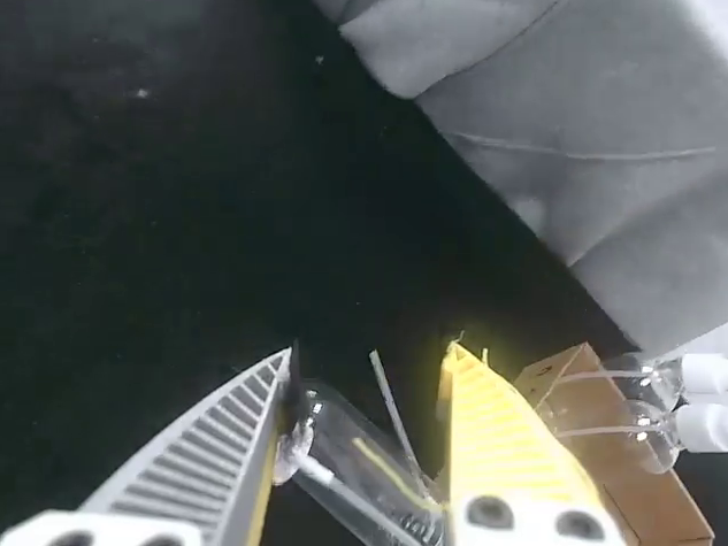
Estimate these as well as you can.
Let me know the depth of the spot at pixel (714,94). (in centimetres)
34.4 centimetres
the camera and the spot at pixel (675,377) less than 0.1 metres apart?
No
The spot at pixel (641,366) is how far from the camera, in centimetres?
31.2 centimetres
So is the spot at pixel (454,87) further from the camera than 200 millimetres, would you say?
Yes
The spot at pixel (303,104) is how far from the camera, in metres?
0.372 metres
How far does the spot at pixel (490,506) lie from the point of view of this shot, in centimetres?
7.9 centimetres
